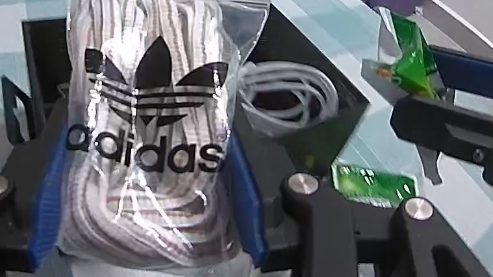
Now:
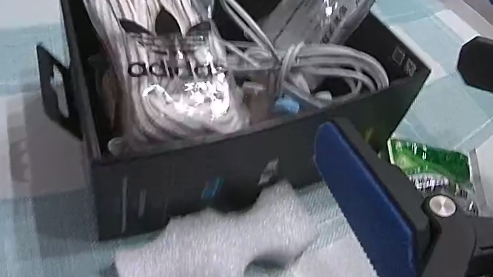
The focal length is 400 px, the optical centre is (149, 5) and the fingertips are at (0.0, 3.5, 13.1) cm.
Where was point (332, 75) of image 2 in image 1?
[278, 89]
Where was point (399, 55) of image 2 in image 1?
[341, 87]
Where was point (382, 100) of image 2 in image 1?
[324, 127]
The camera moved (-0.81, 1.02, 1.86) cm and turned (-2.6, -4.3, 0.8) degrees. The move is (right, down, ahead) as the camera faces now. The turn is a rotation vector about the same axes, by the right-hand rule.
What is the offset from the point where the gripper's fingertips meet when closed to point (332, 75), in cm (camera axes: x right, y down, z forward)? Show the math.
Same point in image 1: (278, 89)
Lens distortion: too large to triangulate
Depth by eye ≈ 19.3 cm
Right of the camera ≈ 9.6 cm
Down from the camera ≈ 3.7 cm
Offset = (right, down, depth) - fingertips = (9.6, 3.7, 19.3) - (0.0, 3.5, 13.1) = (9.6, 0.2, 6.2) cm
Is that point where the fingertips would close? no
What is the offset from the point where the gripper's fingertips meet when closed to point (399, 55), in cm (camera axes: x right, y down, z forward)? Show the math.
Same point in image 1: (341, 87)
Lens distortion: too large to triangulate
Depth by eye ≈ 19.2 cm
Right of the camera ≈ 14.0 cm
Down from the camera ≈ 2.8 cm
Offset = (right, down, depth) - fingertips = (14.0, 2.8, 19.2) - (0.0, 3.5, 13.1) = (14.0, -0.7, 6.1) cm
Is that point where the fingertips would close? no
